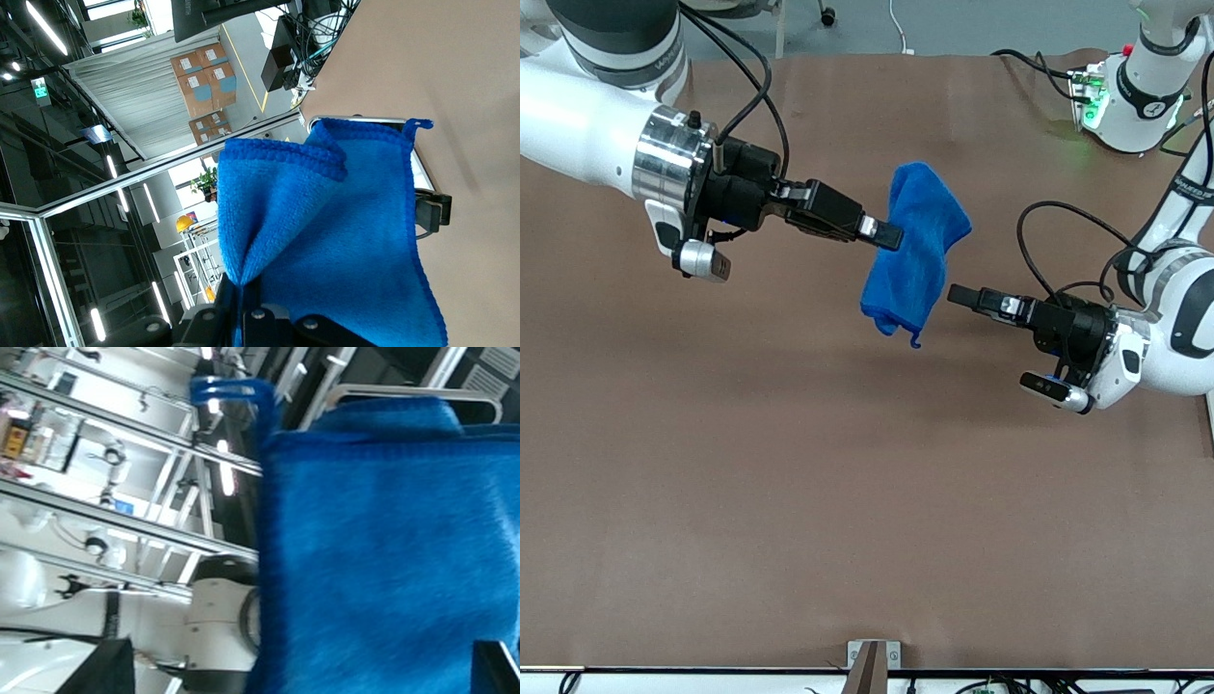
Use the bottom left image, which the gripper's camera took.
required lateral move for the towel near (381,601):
right
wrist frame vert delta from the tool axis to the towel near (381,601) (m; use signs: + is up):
0.017
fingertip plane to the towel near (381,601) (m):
0.014
